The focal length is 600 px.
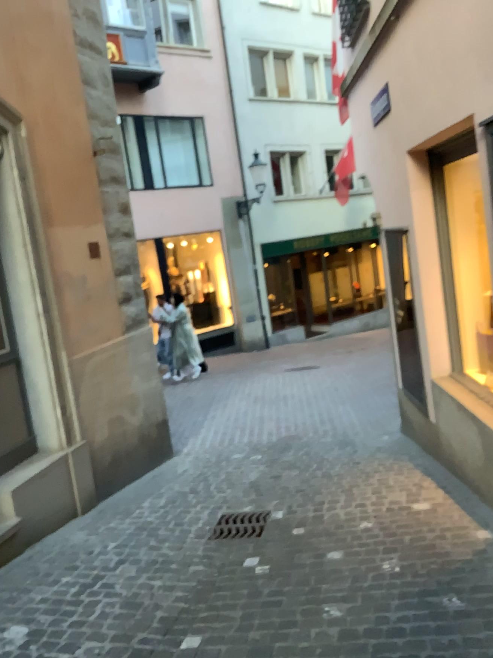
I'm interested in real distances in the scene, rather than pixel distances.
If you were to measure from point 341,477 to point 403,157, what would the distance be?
2.49 m

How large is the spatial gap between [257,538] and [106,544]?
99cm

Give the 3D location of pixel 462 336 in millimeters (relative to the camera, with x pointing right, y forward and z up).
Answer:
(1616, 4536, -58)

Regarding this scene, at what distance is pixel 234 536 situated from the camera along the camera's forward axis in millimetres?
3968

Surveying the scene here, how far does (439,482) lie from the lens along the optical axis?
14.3ft

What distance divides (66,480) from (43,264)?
1.62 m

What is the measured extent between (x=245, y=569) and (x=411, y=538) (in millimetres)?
950

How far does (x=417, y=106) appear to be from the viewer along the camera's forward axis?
3916 millimetres

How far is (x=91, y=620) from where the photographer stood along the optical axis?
2994 mm

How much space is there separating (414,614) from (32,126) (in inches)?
162

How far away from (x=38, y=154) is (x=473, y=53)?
3197 millimetres

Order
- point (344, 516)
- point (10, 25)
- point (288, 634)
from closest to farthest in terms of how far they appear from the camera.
point (288, 634) → point (344, 516) → point (10, 25)

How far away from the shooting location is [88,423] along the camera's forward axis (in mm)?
4928

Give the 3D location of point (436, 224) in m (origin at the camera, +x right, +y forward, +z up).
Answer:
(1.46, 4.60, 0.80)

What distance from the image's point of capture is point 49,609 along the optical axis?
3.12 m

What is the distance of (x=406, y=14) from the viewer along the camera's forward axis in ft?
12.8

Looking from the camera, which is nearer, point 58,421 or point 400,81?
point 400,81

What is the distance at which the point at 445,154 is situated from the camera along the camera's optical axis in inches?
162

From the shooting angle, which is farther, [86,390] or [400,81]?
[86,390]

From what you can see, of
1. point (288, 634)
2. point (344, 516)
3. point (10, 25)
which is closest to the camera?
point (288, 634)

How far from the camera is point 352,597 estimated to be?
2890mm

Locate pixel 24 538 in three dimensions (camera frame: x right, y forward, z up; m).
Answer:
(-1.46, 4.04, -1.38)
